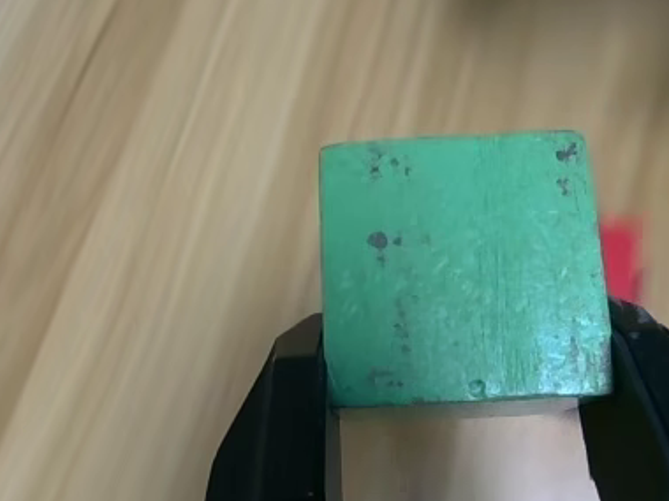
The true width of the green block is four centimetres.
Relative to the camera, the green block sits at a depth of eleven centimetres.
